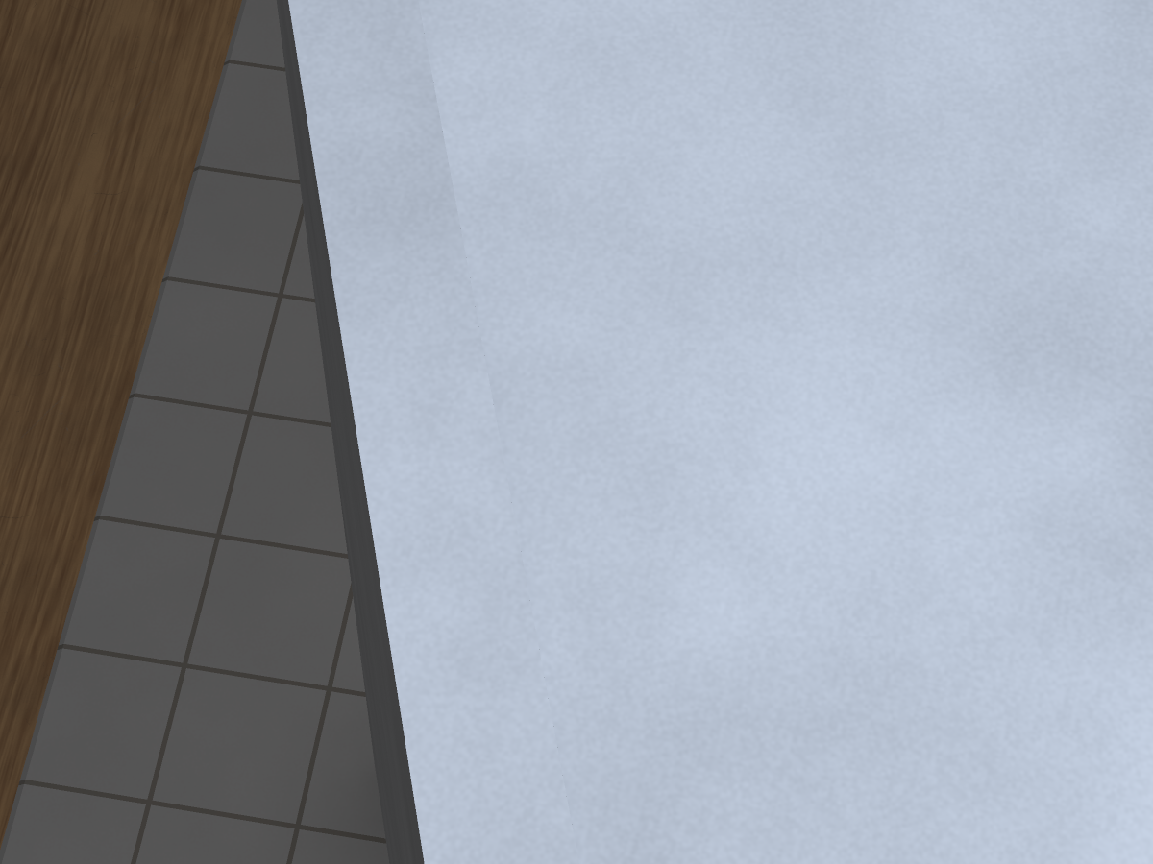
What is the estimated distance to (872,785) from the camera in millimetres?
300

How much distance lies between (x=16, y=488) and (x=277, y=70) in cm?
85.1

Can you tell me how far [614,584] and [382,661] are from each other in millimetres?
68

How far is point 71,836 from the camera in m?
0.755

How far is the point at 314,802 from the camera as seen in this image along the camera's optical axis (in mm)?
761

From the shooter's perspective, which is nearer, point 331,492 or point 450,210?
point 450,210

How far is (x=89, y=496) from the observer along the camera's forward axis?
1.681 m

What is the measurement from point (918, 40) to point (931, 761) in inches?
3.91

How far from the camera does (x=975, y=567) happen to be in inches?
12.33

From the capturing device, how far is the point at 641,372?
32.5 cm

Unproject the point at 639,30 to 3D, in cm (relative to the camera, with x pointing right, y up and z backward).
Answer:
(0.8, 5.2, -35.0)

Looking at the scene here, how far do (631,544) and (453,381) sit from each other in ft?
0.098

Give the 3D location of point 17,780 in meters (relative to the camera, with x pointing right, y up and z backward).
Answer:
(-0.326, -0.203, -1.590)

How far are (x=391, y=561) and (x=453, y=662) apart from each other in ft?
0.048

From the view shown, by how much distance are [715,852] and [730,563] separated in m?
0.035

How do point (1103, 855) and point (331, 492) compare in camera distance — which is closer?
point (1103, 855)

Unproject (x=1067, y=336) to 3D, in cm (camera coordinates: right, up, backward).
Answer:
(5.9, 1.2, -32.8)

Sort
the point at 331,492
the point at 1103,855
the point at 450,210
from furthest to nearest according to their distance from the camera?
1. the point at 331,492
2. the point at 450,210
3. the point at 1103,855

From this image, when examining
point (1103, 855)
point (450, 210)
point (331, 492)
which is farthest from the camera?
point (331, 492)

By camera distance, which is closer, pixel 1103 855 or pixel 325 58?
pixel 1103 855

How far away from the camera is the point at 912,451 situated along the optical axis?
32.0 centimetres

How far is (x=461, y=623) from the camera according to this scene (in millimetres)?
308

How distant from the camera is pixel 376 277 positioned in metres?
0.330
